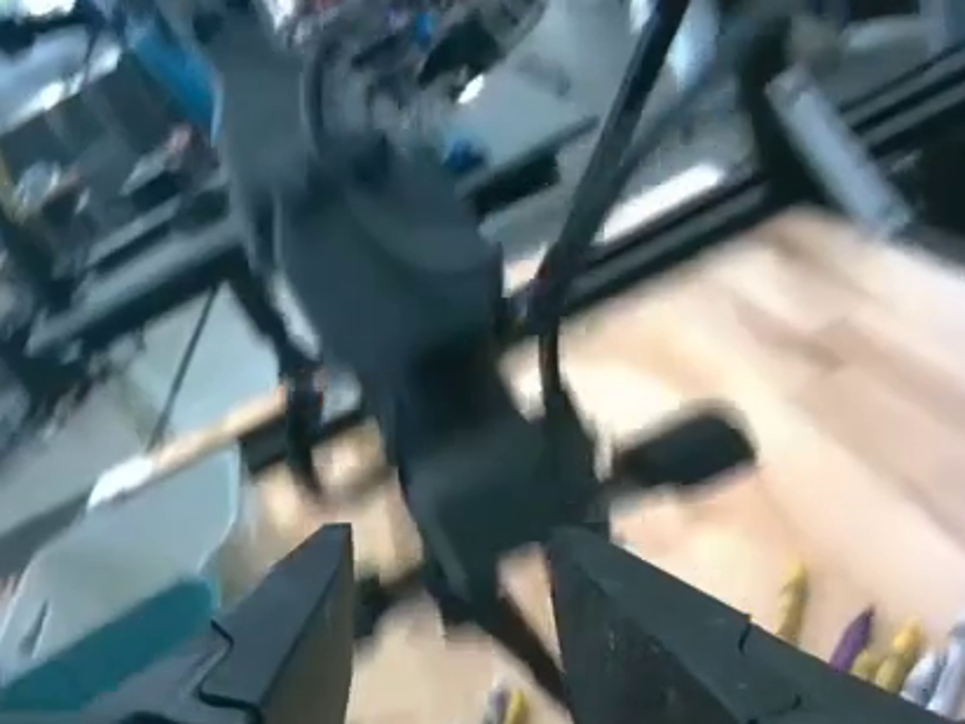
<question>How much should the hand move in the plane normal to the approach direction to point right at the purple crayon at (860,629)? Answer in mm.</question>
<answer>Right 191 mm, then down 135 mm</answer>
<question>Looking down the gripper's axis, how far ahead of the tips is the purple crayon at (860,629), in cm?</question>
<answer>17.5 cm</answer>
